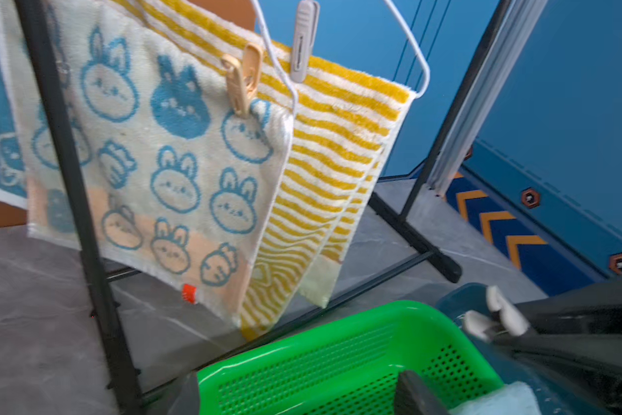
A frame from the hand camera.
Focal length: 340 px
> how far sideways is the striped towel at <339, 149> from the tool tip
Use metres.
Right by 0.04 m.
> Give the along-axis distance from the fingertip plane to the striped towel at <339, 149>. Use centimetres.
~24 cm.
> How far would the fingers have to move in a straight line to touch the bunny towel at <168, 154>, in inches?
~10 in.
